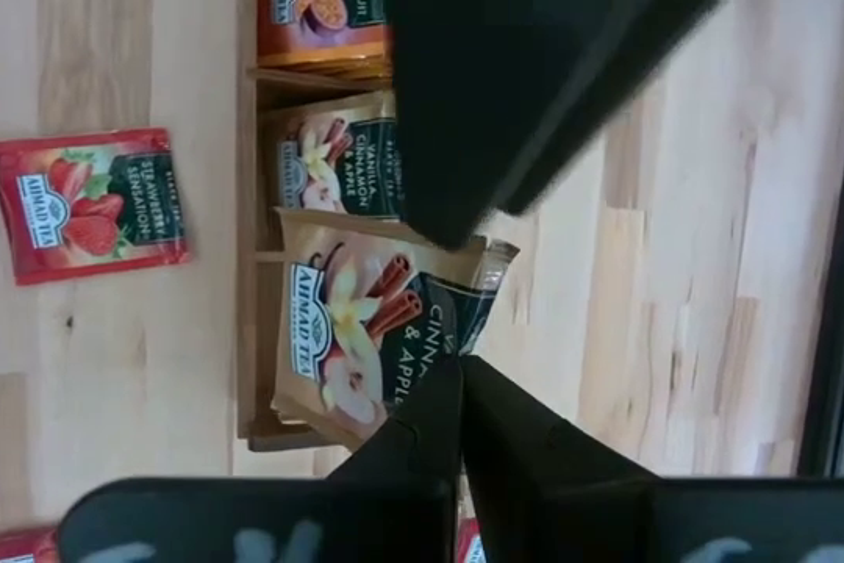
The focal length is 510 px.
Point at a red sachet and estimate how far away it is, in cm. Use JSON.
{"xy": [86, 190], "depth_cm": 23.4}
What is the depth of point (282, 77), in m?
0.213
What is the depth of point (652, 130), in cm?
33.2
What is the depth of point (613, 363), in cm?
34.6
